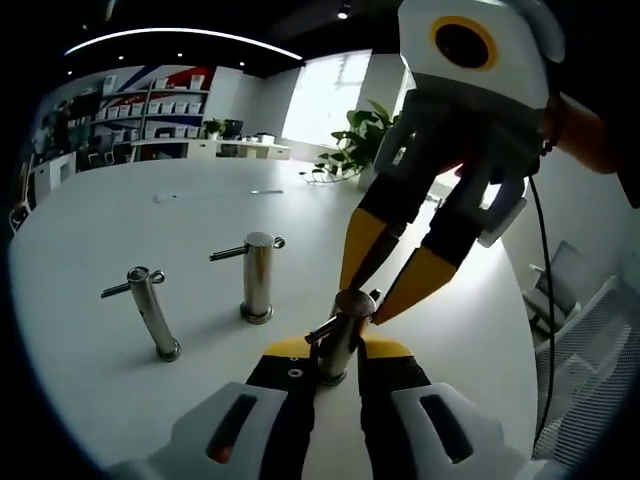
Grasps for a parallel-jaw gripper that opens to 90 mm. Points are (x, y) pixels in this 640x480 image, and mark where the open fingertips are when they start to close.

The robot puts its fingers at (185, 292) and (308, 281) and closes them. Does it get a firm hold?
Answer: No

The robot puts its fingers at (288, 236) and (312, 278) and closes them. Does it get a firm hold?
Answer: No

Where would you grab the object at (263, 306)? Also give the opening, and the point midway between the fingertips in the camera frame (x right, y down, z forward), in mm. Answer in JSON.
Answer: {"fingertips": [[211, 306], [276, 261]], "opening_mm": 68, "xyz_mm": [-56, 25, 132]}

